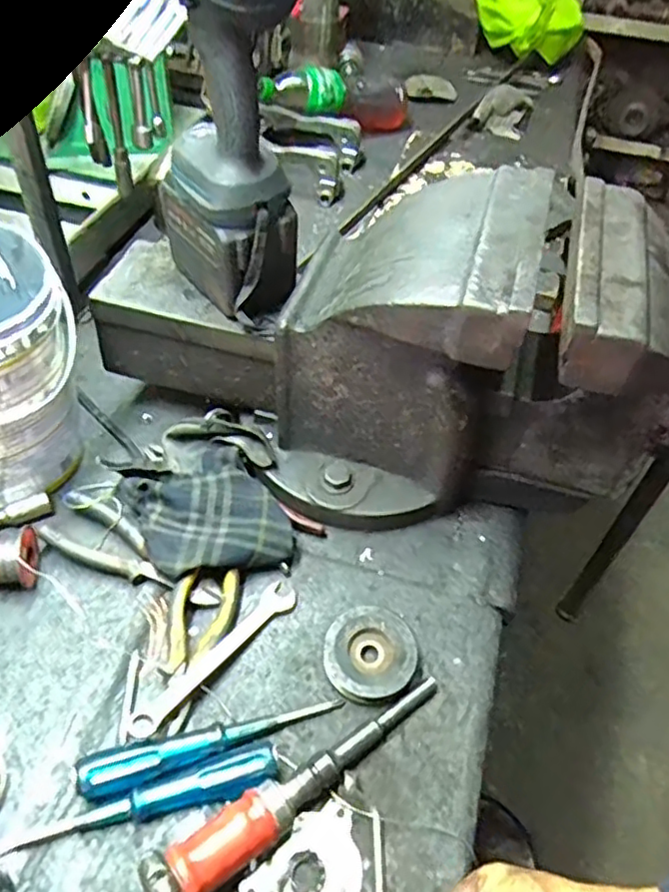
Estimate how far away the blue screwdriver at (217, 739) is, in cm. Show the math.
Edges: (76, 784), (343, 703)
True span across the view ≈ 20.6 cm
Apparent span = √((343 - 76)² + (784 - 703)²) = 279 px
Focal length ≈ 640 px
Depth = focal length · true span / apparent span = 640 · 20.6 / 279 = 47.3 cm
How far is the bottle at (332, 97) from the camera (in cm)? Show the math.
Edges: (259, 79), (408, 117)
True span across the view ≈ 25.4 cm
Apparent span = √((408 - 259)² + (117 - 79)²) = 154 px
Depth = focal length · true span / apparent span = 640 · 25.4 / 154 = 105.6 cm
